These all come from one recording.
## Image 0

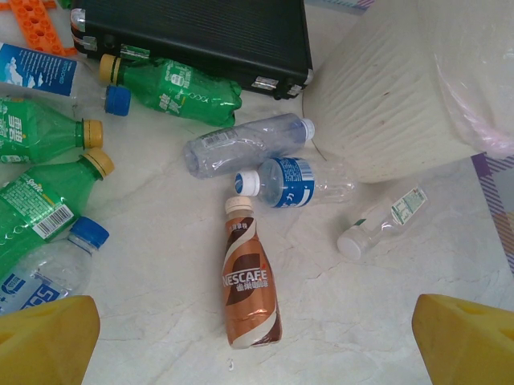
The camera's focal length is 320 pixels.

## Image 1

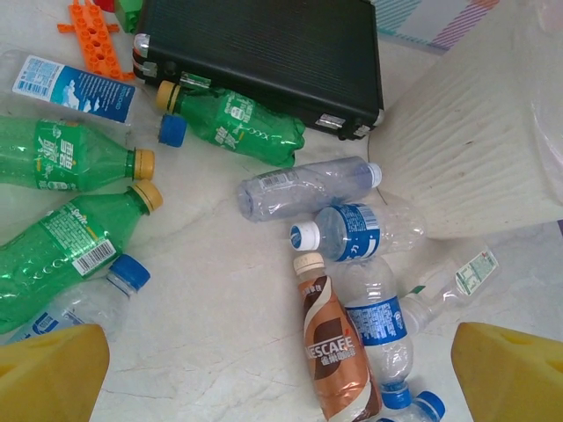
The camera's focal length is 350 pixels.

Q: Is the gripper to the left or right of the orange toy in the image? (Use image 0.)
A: Right.
